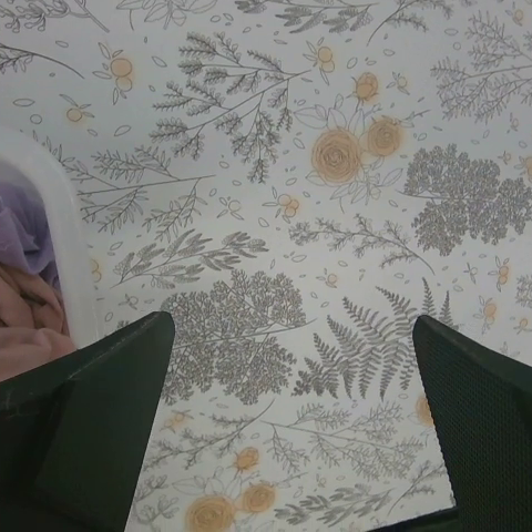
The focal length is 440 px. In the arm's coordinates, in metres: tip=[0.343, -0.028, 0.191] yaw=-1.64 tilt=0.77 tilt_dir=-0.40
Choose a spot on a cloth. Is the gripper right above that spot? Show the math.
Cloth: at (6, 222)
Where the gripper would land: (221, 259)
Offset right in the image ≈ -0.110 m
Offset up in the image ≈ 0.031 m
Image right, in the arm's axes = (cos(yaw), sin(yaw)) = (cos(-1.64), sin(-1.64)) = (-0.069, -0.998)
Image up, in the arm's axes = (-sin(yaw), cos(yaw)) = (0.998, -0.069)
Move = offset right × image right + offset up × image up = -0.110 × (-0.069, -0.998) + 0.031 × (0.998, -0.069) = (0.039, 0.108) m
New position = tip + move = (0.343, -0.028) + (0.039, 0.108) = (0.382, 0.080) m
Distance to move = √(0.039² + 0.108²) = 0.115 m
Lined up (within 0.02 m)? 0.115 ≥ 0.02, so no
